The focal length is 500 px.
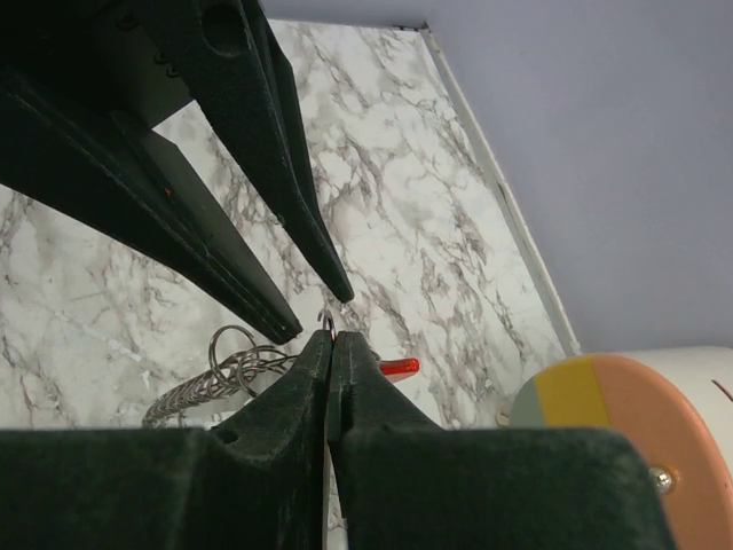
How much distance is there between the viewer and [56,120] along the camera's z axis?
0.09 m

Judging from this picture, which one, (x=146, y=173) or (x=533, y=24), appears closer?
(x=146, y=173)

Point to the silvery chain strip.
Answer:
(199,389)

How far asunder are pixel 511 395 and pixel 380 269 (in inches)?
9.03

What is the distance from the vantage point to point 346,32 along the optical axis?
0.78m

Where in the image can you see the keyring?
(233,342)

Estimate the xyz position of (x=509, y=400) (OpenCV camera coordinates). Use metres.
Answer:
(0.179, 0.157, 0.622)

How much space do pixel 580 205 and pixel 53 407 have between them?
0.65 m

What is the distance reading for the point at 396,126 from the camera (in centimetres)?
74.1

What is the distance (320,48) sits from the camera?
744mm

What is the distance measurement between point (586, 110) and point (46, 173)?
2.218 ft

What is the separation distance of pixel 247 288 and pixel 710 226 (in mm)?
569

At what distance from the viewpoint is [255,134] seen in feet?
0.35

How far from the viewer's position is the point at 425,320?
0.62 m

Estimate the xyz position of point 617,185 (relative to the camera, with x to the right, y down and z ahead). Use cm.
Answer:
(31.3, -11.2, 61.9)

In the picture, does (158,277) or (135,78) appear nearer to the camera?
(135,78)

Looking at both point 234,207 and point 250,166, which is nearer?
point 250,166

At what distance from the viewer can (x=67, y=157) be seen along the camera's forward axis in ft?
0.31

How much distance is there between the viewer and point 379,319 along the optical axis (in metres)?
0.60
